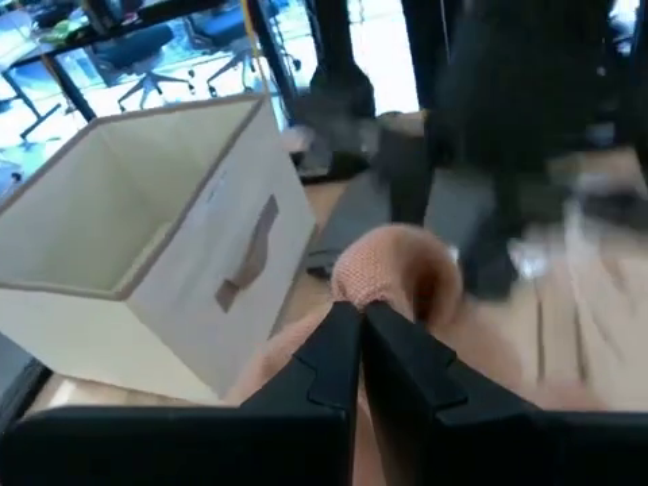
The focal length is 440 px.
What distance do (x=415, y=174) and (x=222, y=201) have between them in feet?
0.806

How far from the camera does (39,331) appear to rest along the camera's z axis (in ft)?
1.424

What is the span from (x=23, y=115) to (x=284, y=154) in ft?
13.990

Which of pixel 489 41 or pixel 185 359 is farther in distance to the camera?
pixel 185 359

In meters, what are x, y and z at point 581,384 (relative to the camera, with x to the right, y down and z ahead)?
(0.221, 0.121, 0.379)

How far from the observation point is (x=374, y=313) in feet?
0.312

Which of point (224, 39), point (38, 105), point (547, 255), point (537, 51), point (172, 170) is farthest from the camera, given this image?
point (38, 105)

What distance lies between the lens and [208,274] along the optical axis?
40.4 cm

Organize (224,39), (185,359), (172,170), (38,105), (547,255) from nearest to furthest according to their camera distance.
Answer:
(185,359), (547,255), (172,170), (224,39), (38,105)

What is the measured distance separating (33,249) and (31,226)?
1.10 inches

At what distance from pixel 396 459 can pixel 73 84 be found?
3.260 meters

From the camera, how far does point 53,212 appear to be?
540mm

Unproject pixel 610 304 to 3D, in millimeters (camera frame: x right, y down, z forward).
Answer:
(273, 59, 423)

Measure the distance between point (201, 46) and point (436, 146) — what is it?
320.1 centimetres

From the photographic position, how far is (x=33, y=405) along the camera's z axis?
1.758 feet

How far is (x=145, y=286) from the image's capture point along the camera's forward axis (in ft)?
1.081

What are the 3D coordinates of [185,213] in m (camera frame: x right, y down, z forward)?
(-0.118, -0.025, 0.370)

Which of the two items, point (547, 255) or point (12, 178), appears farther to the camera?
point (12, 178)

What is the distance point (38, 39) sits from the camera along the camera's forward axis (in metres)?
2.420

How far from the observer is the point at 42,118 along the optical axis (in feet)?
12.017

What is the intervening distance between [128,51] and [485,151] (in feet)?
11.196

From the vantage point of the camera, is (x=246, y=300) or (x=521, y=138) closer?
(x=521, y=138)

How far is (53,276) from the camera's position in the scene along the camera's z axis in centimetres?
54.1
